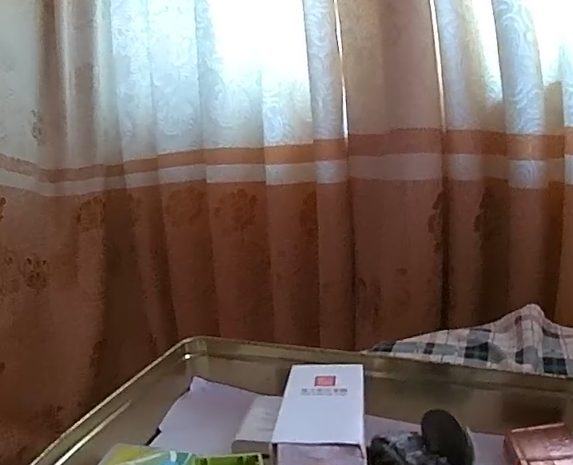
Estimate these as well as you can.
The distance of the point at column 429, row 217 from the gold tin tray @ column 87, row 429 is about 0.499 metres.
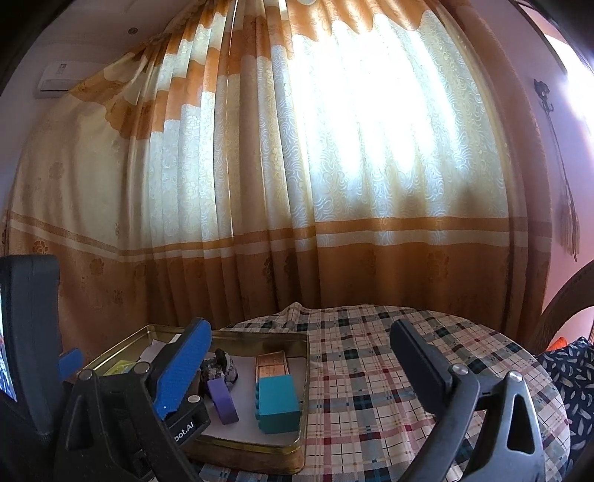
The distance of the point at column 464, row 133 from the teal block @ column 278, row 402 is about 0.690 metres.
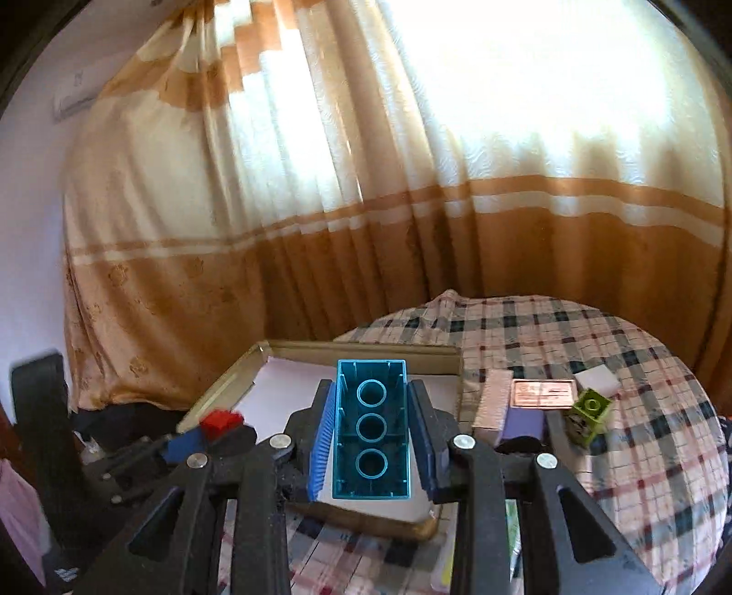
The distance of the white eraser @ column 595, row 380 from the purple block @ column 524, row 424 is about 0.099 metres.
